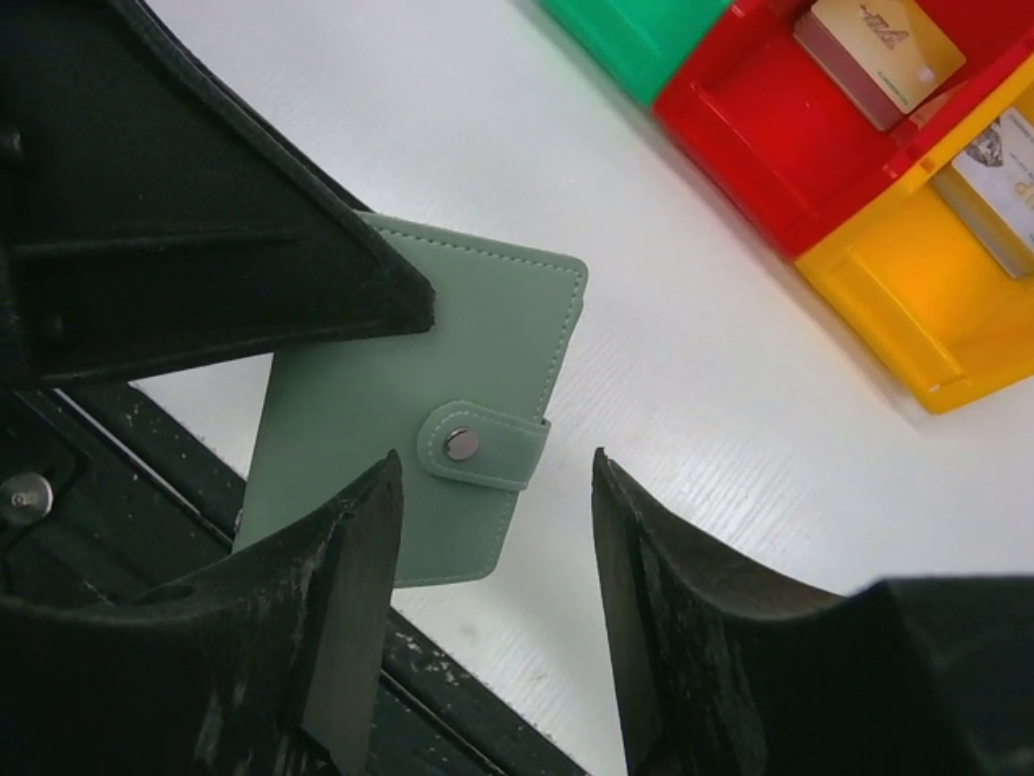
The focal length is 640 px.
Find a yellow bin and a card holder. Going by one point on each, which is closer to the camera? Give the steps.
Yellow bin: at (902, 270), depth ≈ 38.8 cm
Card holder: at (454, 396), depth ≈ 16.6 cm
Depths: 16.6 < 38.8
Closer: card holder
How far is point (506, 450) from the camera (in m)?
0.176
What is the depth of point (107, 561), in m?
0.354
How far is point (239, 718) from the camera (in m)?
0.064
